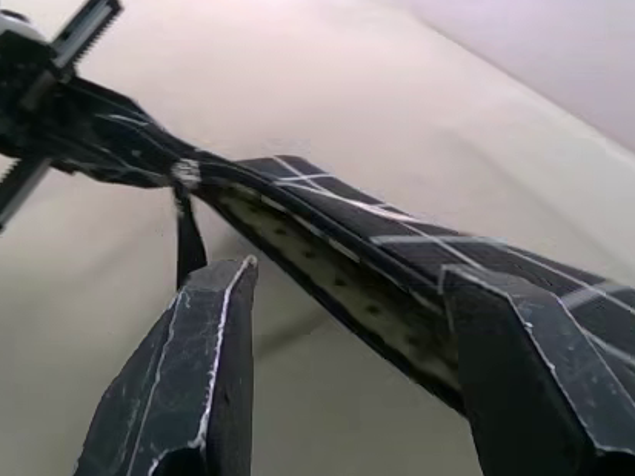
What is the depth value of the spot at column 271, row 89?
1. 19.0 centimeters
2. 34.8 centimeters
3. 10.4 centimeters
2
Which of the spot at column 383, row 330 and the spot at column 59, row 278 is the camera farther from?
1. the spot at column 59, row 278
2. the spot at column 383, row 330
1
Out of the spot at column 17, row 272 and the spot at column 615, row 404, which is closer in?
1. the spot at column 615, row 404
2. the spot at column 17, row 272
1
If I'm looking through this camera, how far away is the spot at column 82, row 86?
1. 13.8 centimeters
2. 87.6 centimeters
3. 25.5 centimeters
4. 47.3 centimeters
3
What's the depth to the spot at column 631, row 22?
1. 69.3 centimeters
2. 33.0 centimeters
2
